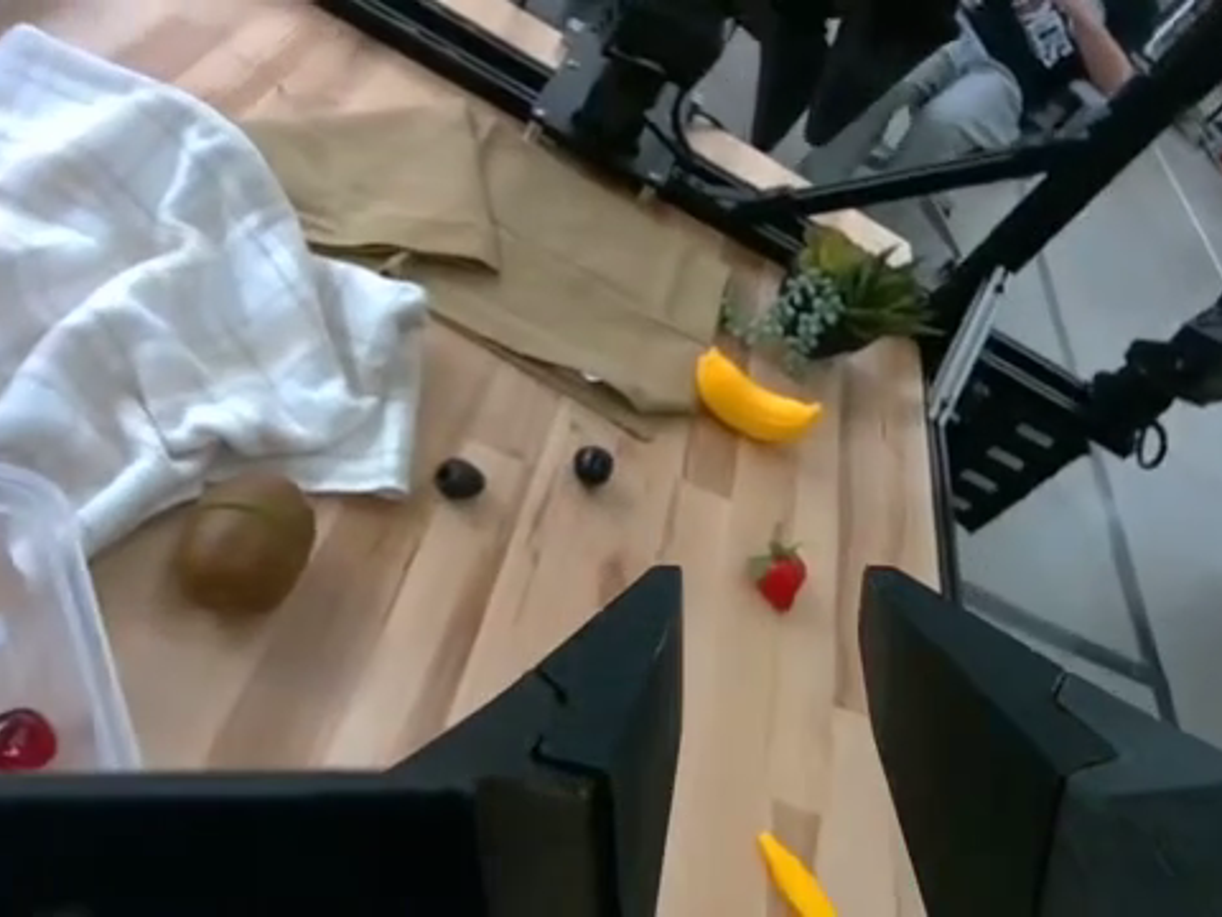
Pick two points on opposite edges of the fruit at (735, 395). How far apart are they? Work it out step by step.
Actual size ≈ 9.2 cm
Edge pixels: (697, 374), (804, 432)
Size in pixels = √((804 − 697)² + (432 − 374)²) = 122 px
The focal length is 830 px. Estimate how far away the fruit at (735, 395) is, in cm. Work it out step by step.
Distance = focal length × actual size / size in pixels = 830 × 9.2 / 122 = 62.6 cm
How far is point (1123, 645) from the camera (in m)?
2.469
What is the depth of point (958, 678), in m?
0.075
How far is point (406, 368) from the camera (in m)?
0.485
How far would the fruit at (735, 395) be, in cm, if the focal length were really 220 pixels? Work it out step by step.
Distance = focal length × actual size / size in pixels = 220 × 9.2 / 122 = 16.6 cm
